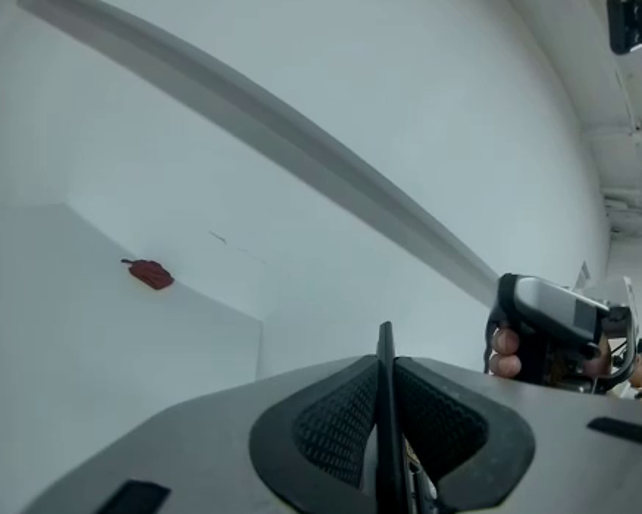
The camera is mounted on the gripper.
Input: Is the spot at (231, 146) less than 40 centimetres from the camera?
Options: Yes | No
Output: No
Input: In the actual world, the spot at (235, 90) is how far from the spot at (210, 256)?
Options: 56.2 centimetres | 29.2 centimetres
Output: 56.2 centimetres
Input: Nearer to camera: the spot at (251, 118), or the spot at (210, 256)?
Options: the spot at (251, 118) | the spot at (210, 256)
Output: the spot at (251, 118)
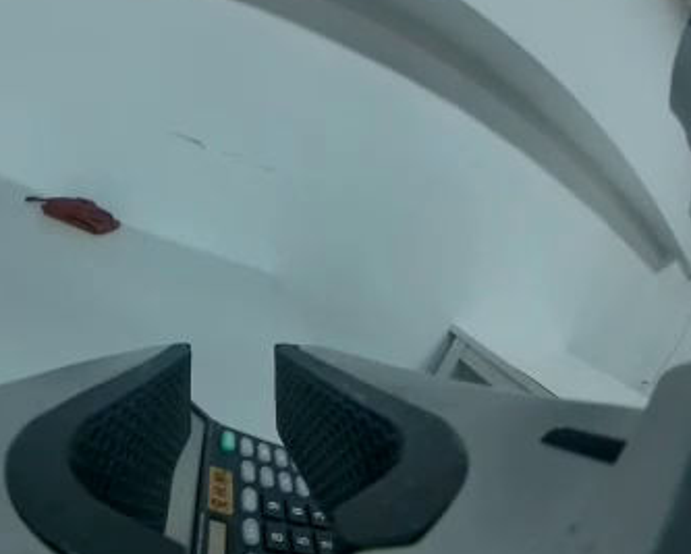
Input: Is the spot at (88, 135) less than 30 centimetres from the camera?
Options: No | Yes
Output: No
Input: In the actual world, the spot at (345, 67) is how far from the spot at (432, 206)?
Options: 82.2 centimetres | 38.8 centimetres
Output: 38.8 centimetres
Input: Nearer to camera: the spot at (432, 206), or the spot at (167, 303)?
Options: the spot at (167, 303) | the spot at (432, 206)
Output: the spot at (167, 303)
